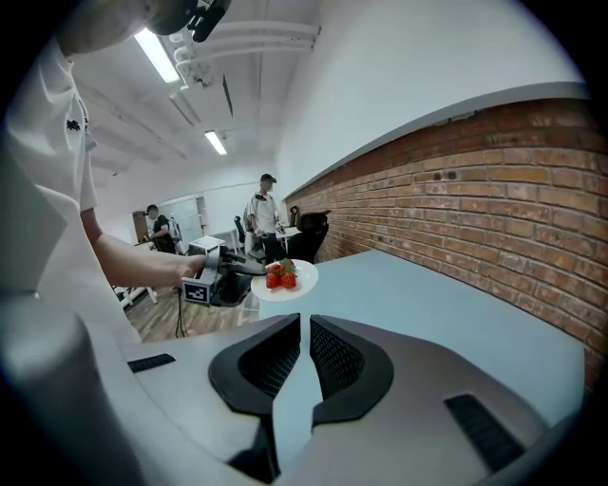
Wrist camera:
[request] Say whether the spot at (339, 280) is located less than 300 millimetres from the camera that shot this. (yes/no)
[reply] No.
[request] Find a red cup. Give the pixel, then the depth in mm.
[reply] No red cup in view, so I can't say.
